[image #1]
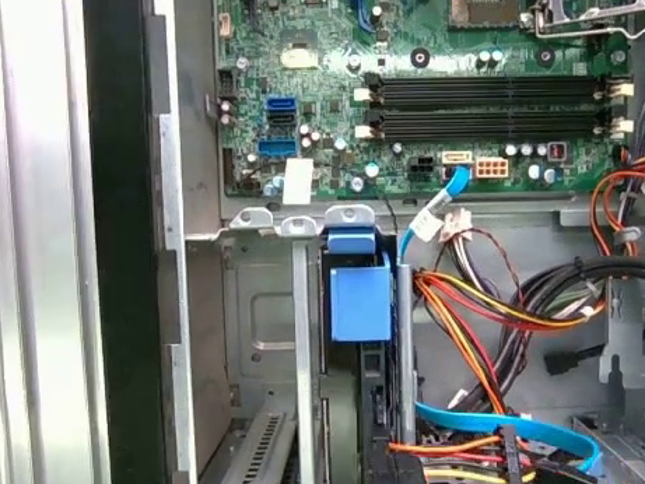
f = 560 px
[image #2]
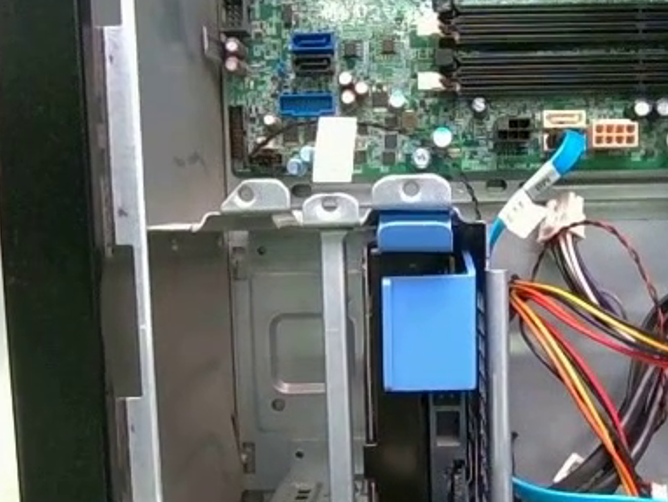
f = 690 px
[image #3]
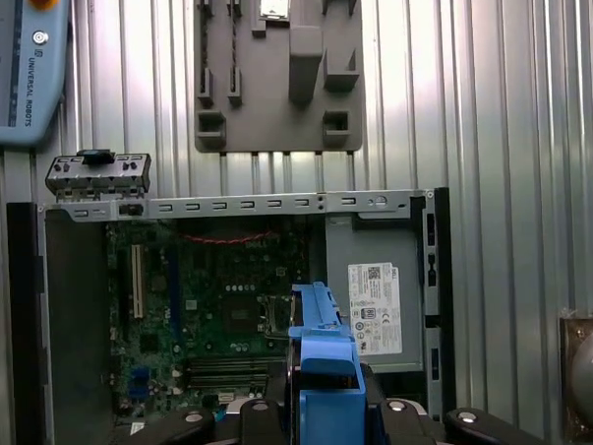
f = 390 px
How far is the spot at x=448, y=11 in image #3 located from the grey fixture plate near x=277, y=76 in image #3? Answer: Roughly 23.7 cm.
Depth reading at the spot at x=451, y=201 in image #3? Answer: Roughly 49.3 cm.
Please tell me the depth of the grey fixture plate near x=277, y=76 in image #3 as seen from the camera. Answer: Roughly 48.2 cm.
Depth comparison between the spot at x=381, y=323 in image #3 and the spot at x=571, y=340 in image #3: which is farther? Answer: The spot at x=571, y=340 in image #3.
